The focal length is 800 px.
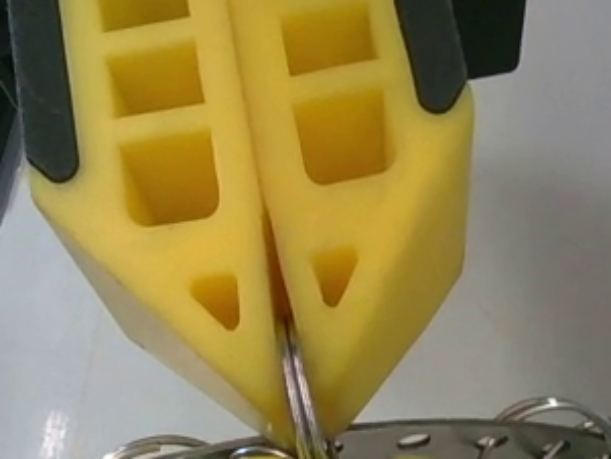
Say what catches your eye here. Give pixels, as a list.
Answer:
- keyring (496, 441)

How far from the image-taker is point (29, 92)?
93mm

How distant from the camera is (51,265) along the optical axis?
1.188ft

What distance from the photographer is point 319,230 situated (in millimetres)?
85

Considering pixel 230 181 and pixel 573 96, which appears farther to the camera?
pixel 573 96

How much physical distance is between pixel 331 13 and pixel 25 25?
3.7 centimetres

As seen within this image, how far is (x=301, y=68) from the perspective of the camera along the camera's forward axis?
0.096 m

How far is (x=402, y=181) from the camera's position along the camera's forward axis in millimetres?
86

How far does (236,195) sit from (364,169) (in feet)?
0.057

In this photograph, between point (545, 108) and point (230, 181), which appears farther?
point (545, 108)

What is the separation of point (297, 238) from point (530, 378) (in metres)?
0.259

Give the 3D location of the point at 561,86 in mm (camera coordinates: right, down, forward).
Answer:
(136, -76, 419)

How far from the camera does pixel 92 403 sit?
0.321m

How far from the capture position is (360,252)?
0.277ft

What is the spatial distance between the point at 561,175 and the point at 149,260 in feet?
1.082

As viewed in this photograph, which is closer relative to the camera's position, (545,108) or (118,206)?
(118,206)

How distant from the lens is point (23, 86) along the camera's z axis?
0.094 m

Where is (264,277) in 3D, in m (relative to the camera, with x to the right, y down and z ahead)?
(-0.004, 0.005, 0.084)
